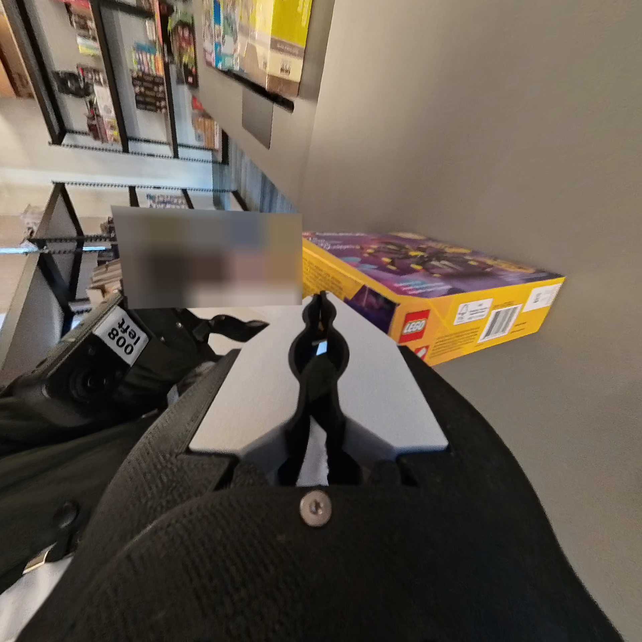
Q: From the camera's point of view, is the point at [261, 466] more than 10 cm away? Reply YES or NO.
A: NO
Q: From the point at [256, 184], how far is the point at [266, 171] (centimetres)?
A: 245.3
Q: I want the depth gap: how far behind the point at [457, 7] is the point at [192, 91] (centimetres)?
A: 127.3
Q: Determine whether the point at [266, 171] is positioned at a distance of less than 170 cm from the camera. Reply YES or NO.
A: YES
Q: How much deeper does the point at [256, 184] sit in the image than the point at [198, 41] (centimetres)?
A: 170.4
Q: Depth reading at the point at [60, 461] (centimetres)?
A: 15.9
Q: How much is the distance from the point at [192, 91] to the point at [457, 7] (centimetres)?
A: 182.5
